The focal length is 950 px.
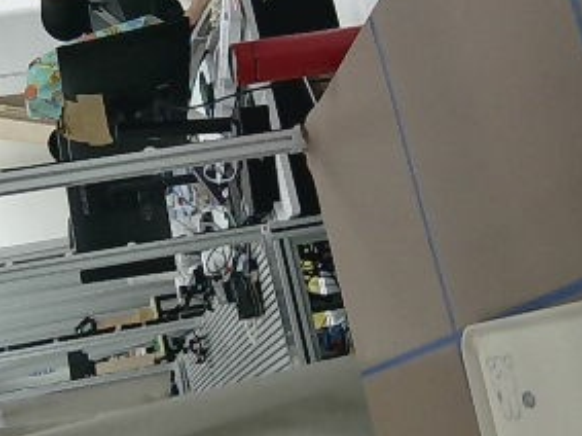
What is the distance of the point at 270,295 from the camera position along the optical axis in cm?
218.5

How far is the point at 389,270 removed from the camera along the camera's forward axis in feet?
4.153

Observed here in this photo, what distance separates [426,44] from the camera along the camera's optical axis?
1.040 metres

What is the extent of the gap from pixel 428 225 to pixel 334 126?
0.330 m

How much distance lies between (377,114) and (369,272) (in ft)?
0.809

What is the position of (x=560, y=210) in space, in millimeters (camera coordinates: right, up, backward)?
(226, 6, -832)

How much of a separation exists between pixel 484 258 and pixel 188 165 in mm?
635

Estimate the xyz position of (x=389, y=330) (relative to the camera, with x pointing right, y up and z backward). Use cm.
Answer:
(13.2, -15.1, -130.6)

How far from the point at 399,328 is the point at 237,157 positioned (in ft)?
1.361

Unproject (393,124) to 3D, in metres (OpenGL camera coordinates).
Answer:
(0.124, 0.114, -1.172)

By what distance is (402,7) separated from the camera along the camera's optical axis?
1.085m

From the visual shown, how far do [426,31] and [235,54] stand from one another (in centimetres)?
43.1

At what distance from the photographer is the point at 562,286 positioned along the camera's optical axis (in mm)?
849

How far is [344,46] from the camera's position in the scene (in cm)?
142.8

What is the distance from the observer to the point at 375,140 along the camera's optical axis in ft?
4.085

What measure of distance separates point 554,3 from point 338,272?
0.772 m

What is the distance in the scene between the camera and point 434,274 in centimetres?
112.1

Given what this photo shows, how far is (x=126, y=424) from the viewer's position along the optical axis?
192.9 centimetres
